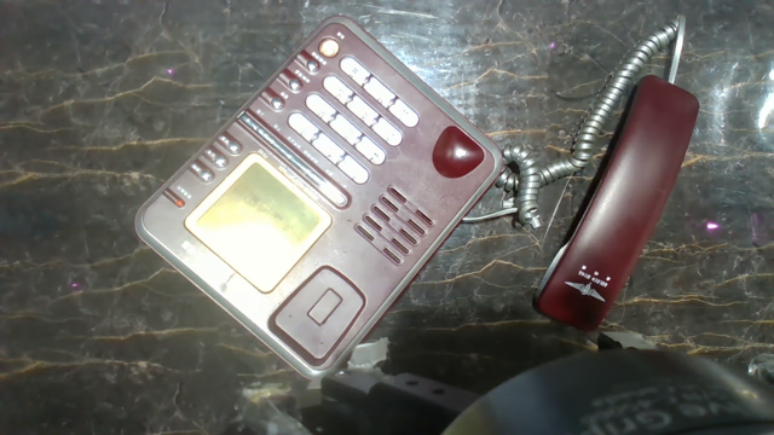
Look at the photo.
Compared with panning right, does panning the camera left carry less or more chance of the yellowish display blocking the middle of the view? More
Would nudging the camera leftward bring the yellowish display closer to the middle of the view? Yes
